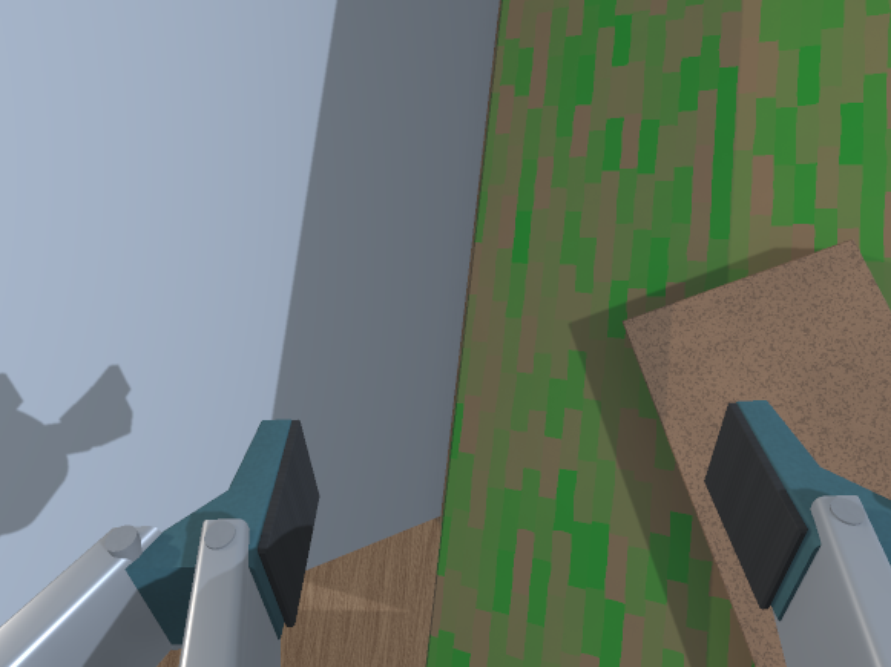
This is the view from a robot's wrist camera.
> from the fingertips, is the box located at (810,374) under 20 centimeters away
no
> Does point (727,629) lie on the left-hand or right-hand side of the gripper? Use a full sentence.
Compared with the jaws, point (727,629) is off to the right.
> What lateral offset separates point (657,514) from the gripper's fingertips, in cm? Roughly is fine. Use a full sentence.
The left/right displacement of point (657,514) relative to the tool tip is 12 centimeters right.
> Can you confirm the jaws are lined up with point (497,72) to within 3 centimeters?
no
